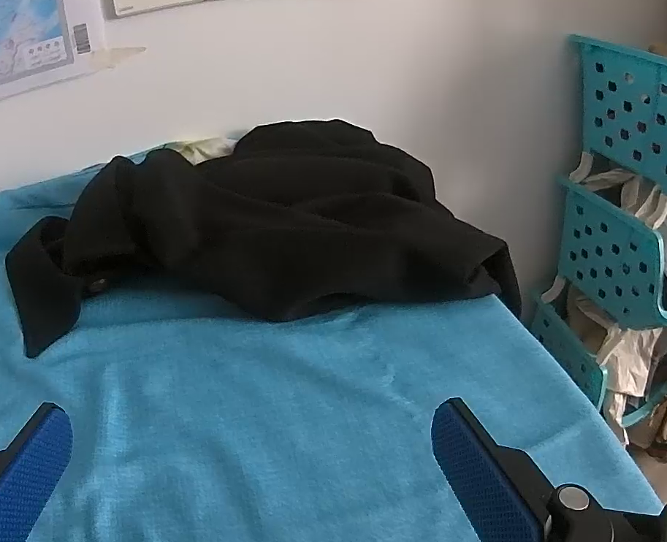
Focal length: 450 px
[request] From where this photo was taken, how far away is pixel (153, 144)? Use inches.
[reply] 18 inches
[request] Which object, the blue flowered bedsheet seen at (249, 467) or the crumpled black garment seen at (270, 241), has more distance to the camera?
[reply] the crumpled black garment
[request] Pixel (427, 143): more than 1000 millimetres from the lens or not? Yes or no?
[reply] no
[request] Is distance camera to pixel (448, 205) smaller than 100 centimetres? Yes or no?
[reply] yes
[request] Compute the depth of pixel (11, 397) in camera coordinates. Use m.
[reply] 0.24 metres
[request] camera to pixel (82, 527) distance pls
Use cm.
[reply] 17 centimetres
